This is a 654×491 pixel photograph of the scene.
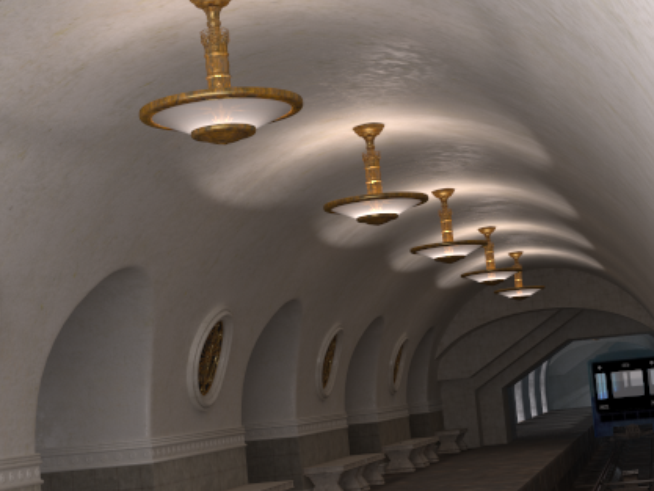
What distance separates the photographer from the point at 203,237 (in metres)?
14.1

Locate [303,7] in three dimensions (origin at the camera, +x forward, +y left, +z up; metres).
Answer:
(9.09, 0.15, 1.54)

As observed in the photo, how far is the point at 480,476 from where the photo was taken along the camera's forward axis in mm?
22491

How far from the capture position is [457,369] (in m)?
33.1

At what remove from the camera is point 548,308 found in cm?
3185

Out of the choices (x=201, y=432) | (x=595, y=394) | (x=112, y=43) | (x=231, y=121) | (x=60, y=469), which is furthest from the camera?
(x=595, y=394)

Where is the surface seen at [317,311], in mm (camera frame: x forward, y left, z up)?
(20211, 136, -960)

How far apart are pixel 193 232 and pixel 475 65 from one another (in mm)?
4832

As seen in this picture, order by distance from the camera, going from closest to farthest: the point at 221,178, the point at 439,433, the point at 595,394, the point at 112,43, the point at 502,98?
1. the point at 112,43
2. the point at 502,98
3. the point at 221,178
4. the point at 439,433
5. the point at 595,394

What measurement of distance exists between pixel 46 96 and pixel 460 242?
8933mm

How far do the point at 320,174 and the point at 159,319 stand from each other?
238 centimetres

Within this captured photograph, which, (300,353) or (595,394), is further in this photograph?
(595,394)

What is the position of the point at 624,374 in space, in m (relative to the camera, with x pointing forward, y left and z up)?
(39.59, -8.51, -3.67)

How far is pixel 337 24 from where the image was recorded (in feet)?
31.1

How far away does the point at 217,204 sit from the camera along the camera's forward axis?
45.0 ft

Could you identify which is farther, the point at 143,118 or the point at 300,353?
the point at 300,353

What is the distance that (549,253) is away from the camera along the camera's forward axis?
90.9 ft

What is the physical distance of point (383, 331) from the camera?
2546 centimetres

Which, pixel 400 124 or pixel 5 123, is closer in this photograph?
pixel 5 123

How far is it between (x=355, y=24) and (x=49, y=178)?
263 cm

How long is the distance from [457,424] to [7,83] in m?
26.0

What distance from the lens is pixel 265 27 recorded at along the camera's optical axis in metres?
9.59

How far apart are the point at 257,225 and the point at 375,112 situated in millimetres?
2982
